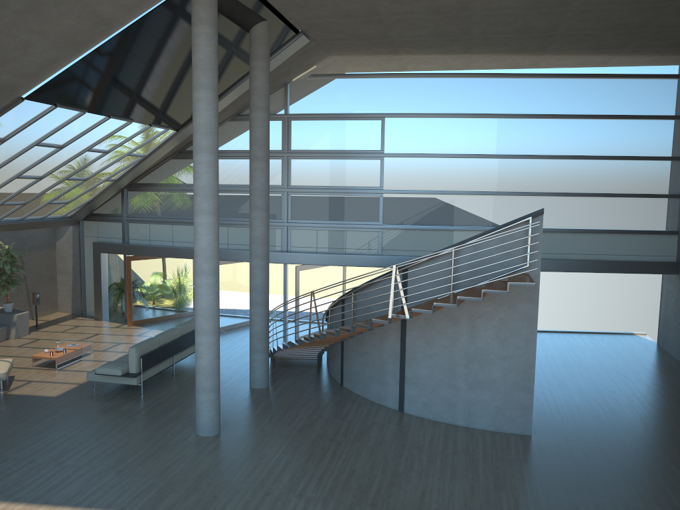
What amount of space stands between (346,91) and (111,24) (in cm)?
697

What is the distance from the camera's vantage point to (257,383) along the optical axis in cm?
1147

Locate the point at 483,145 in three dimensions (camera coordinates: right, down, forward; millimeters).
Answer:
(3502, -2677, 14346)

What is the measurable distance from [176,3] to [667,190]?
11935 millimetres

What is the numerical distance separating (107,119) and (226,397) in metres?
5.86

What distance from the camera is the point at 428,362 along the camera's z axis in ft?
32.7

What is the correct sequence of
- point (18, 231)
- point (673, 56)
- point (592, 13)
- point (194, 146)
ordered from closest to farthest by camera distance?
point (194, 146)
point (592, 13)
point (673, 56)
point (18, 231)

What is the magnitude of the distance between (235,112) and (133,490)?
10049 millimetres

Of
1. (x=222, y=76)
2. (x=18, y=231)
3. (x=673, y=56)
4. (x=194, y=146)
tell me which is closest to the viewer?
(x=194, y=146)

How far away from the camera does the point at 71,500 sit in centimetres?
728

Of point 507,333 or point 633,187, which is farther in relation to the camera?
point 633,187

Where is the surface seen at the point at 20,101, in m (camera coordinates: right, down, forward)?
(-5.03, -2.42, 9.27)

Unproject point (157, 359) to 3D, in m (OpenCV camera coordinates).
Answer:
(-3.57, 2.04, 11.49)

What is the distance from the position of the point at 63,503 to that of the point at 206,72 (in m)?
6.07

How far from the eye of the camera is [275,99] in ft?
49.0

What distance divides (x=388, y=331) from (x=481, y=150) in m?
6.11

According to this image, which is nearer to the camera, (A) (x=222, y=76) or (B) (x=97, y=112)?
(B) (x=97, y=112)

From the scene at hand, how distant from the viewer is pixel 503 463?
848 centimetres

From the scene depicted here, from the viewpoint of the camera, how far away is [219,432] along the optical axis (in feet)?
30.8

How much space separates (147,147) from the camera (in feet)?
46.8

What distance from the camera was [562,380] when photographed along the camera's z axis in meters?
12.3

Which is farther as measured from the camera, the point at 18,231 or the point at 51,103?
the point at 18,231

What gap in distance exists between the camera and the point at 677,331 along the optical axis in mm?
14090
